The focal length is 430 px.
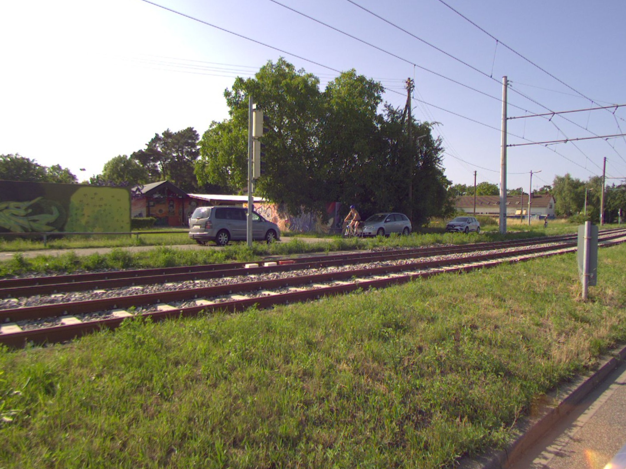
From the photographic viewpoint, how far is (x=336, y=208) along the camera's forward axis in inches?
1268

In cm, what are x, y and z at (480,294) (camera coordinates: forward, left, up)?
(634, -242, -83)

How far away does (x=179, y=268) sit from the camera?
10.2m

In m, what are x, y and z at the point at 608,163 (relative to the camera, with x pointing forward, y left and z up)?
(66.69, -44.91, 10.37)

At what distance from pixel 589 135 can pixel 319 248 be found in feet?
63.7

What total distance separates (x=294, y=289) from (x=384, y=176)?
25.3 m

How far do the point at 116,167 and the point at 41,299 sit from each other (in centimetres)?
6120

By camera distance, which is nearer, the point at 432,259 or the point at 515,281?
the point at 515,281

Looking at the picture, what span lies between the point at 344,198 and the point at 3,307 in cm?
2759

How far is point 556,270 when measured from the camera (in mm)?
8847

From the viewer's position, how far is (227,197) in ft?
153

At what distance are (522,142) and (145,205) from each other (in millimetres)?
36816

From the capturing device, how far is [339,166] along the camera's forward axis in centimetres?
3142

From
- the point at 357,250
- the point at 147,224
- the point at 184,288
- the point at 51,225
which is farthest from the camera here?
the point at 147,224

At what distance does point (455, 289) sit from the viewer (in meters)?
6.34

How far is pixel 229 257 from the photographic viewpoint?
12771mm

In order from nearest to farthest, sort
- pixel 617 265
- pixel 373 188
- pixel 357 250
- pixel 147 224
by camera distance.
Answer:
pixel 617 265
pixel 357 250
pixel 373 188
pixel 147 224

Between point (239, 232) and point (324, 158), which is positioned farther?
point (324, 158)

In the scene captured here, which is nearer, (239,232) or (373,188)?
(239,232)

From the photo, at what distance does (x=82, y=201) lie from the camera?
23256mm

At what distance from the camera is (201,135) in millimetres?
33103

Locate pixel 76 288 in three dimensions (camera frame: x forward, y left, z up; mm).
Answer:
(7272, 4067, -886)

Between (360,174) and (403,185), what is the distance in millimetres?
3429
